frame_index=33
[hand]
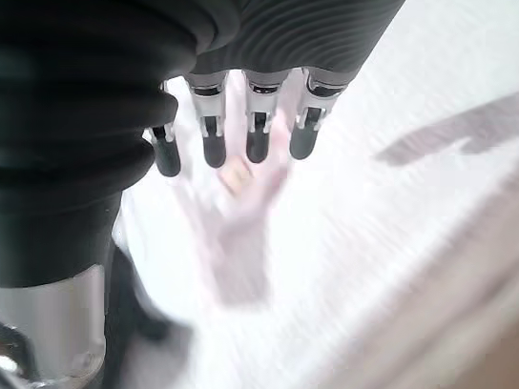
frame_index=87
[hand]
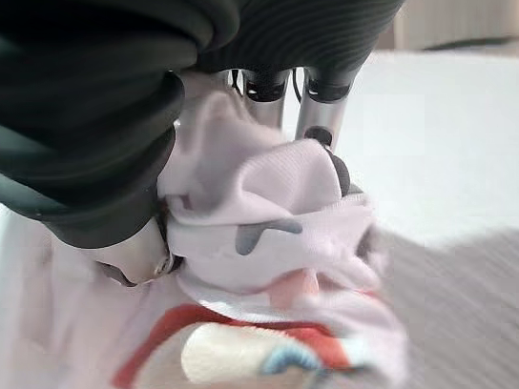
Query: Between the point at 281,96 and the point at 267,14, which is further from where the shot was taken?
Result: The point at 281,96.
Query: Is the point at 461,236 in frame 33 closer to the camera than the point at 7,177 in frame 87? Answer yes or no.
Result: No.
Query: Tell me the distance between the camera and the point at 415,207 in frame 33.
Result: 0.245 m.
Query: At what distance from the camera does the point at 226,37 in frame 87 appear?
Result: 0.062 m.
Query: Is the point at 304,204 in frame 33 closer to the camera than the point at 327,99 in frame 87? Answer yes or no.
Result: No.
